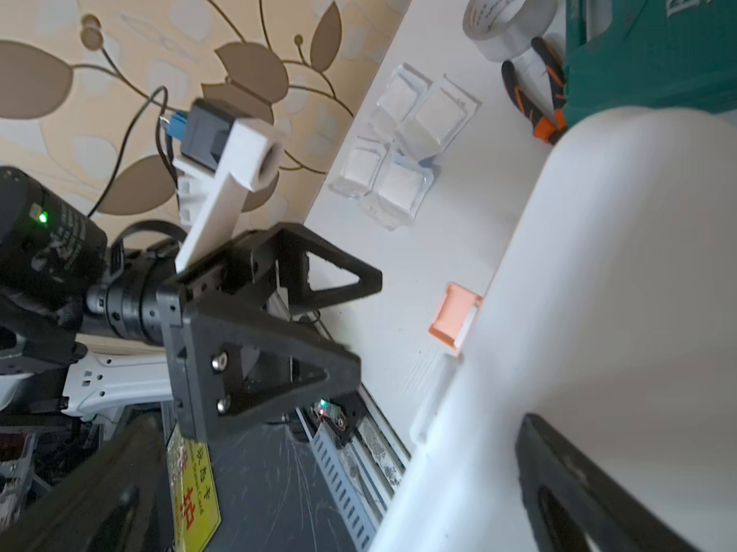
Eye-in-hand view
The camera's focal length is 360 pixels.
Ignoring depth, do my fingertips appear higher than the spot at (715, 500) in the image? Yes.
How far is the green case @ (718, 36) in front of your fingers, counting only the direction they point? 0.226 m more.
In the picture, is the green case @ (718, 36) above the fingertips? Yes.
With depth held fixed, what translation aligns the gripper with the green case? Needs 0.274 m to the right and 0.093 m up to point at the green case.
